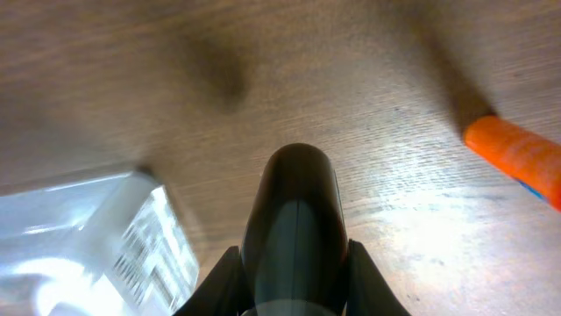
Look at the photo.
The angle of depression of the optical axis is 63°.
